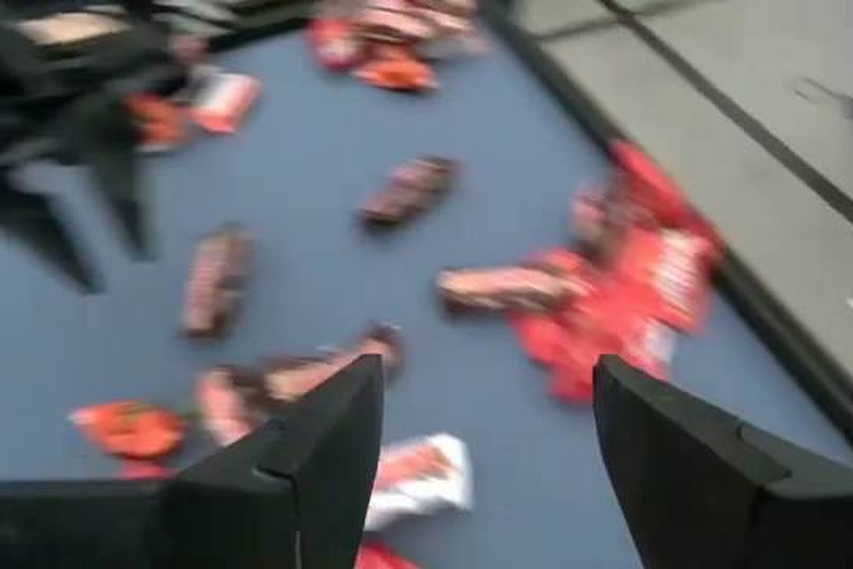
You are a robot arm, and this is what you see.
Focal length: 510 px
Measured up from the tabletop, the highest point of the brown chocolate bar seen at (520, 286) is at 2 centimeters.
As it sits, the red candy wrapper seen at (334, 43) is 3 centimeters tall.
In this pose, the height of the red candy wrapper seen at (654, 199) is 5 centimeters.
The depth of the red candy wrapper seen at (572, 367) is 32 centimeters.
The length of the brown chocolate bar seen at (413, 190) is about 9 centimeters.
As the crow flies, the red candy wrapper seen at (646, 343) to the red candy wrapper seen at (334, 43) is 44 centimeters.
